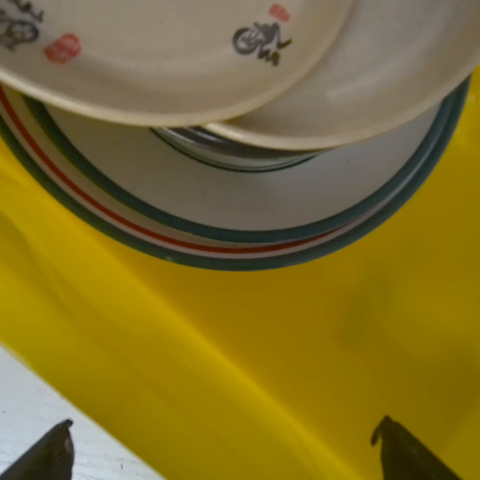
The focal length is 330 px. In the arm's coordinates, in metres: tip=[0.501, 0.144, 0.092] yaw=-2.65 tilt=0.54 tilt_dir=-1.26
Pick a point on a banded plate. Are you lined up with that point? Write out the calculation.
Banded plate: at (218, 207)
Going straight down, the gripper lands at: (210, 369)
Gap right in the image ≈ 0.001 m
Gap up in the image ≈ 0.068 m
Image right, in the arm's axes = (cos(yaw), sin(yaw)) = (cos(-2.65), sin(-2.65)) = (-0.882, -0.472)
Image up, in the arm's axes = (-sin(yaw), cos(yaw)) = (0.472, -0.882)
Move = gap right × image right + gap up × image up = 0.001 × (-0.882, -0.472) + 0.068 × (0.472, -0.882) = (0.031, -0.060) m
New position = tip + move = (0.501, 0.144) + (0.031, -0.060) = (0.532, 0.084) m
Length of the move = √(0.031² + (-0.060)²) = 0.068 m
Lined up (within 0.02 m)? 0.068 ≥ 0.02, so no
